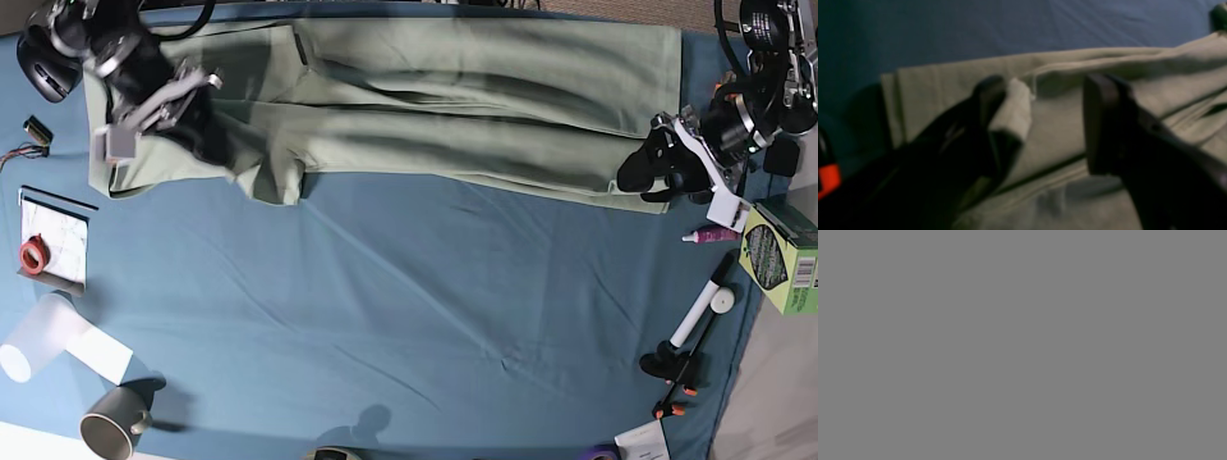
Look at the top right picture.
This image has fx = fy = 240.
(1) Is the separation between the T-shirt at pixel (1160, 79) and the camera under 4.6 inches?
A: Yes
B: No
Solution: B: No
(2) Is the separation between pixel (1031, 76) and the camera under 4.9 inches?
A: No
B: Yes
Solution: A: No
(3) Is the separation between pixel (972, 54) and the camera under 10 inches?
A: No
B: Yes
Solution: B: Yes
(4) Is the separation between pixel (937, 5) and the camera under 3 inches?
A: Yes
B: No
Solution: B: No
(5) Is the separation between pixel (895, 10) and the camera under 2.5 inches?
A: No
B: Yes
Solution: A: No
(6) Is the separation between pixel (954, 72) and the camera under 3 inches?
A: Yes
B: No
Solution: B: No
(7) Determine whether pixel (1177, 6) or pixel (845, 120) is closer to the camera.
A: pixel (845, 120)
B: pixel (1177, 6)
Solution: A: pixel (845, 120)
(8) How far is it from pixel (937, 5) over to pixel (1031, 76)?
A: 5.2 inches
B: 8.9 inches
C: 1.7 inches
D: 3.0 inches
Solution: D: 3.0 inches
